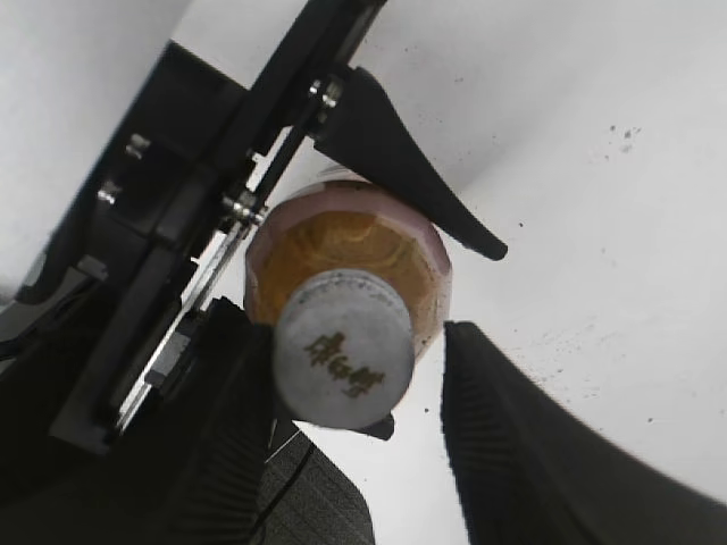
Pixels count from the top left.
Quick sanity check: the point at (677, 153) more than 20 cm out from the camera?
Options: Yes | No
Yes
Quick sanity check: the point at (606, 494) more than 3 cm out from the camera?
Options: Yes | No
Yes
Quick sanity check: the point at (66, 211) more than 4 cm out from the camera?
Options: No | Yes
Yes
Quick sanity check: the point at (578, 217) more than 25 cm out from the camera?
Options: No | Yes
Yes
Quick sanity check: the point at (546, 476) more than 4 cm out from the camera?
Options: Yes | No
Yes
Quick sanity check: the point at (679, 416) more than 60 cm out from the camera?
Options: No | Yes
No
